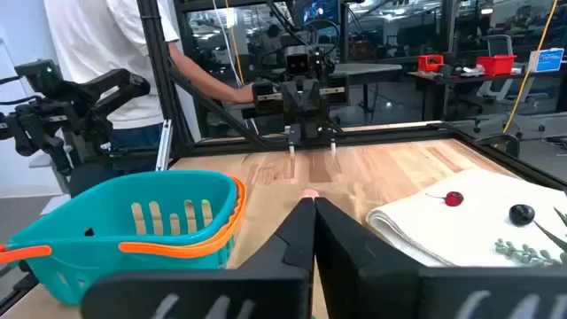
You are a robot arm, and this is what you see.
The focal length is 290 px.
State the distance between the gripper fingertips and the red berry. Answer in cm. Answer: approximately 37.9 centimeters
